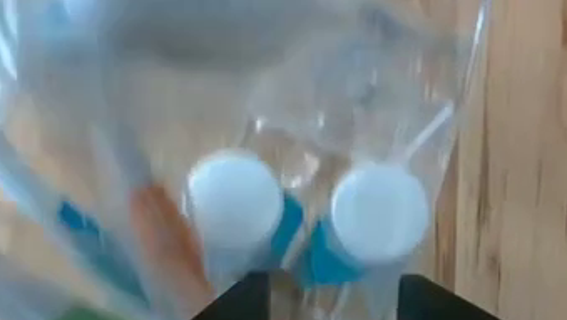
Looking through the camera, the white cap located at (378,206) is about 0.122 m away.
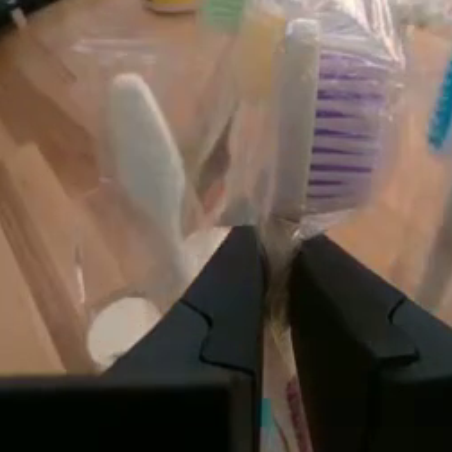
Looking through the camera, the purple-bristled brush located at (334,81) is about 0.096 m away.
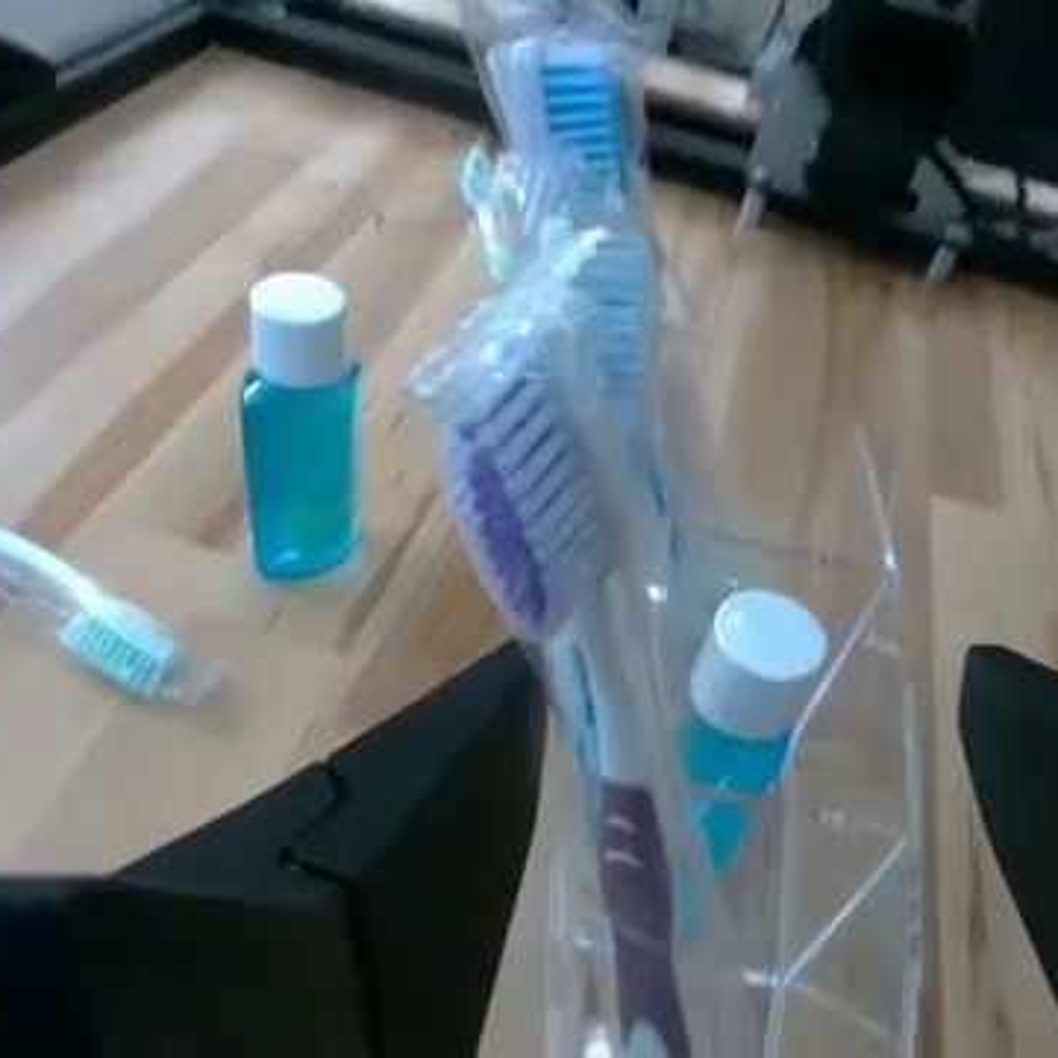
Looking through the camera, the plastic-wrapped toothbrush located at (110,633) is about 0.244 m away.
